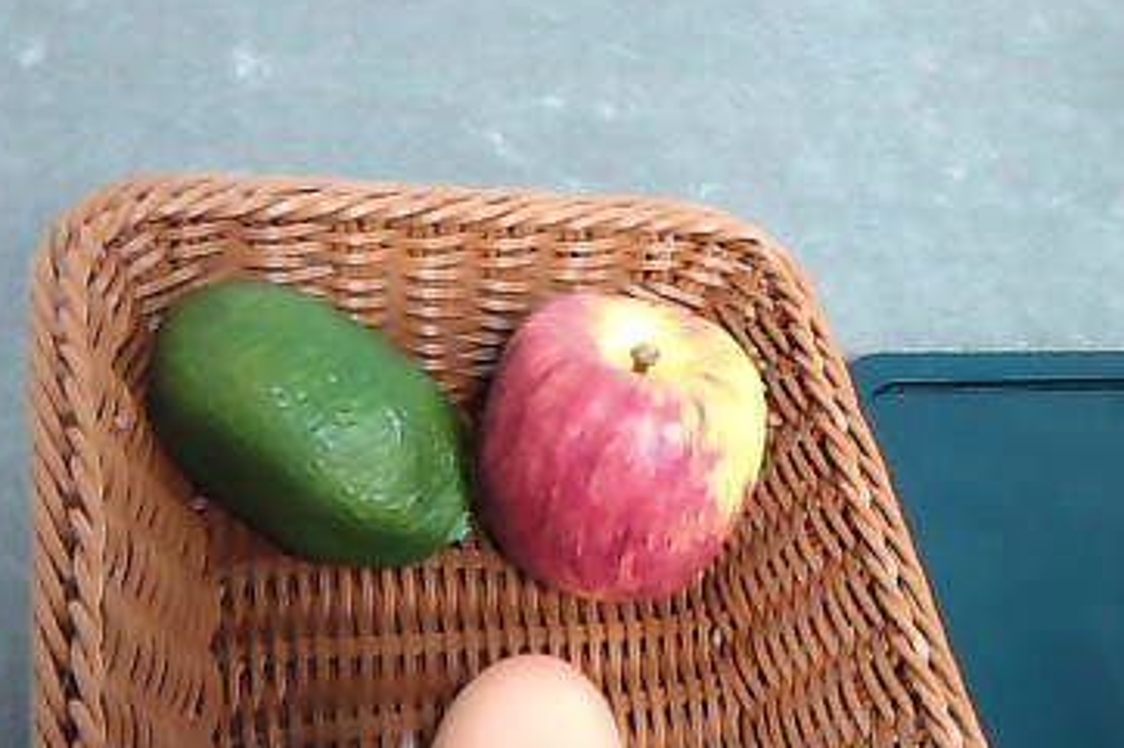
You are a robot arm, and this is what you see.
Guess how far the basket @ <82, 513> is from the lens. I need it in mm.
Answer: The basket @ <82, 513> sits about 289 millimeters away.
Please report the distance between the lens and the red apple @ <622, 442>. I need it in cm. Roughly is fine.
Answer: It's 32 centimeters away.
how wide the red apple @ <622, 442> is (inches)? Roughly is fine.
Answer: Around 3 inches, I'd say.
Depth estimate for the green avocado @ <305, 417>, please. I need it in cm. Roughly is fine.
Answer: 32 centimeters.
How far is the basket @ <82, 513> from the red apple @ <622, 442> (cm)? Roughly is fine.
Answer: 11 centimeters
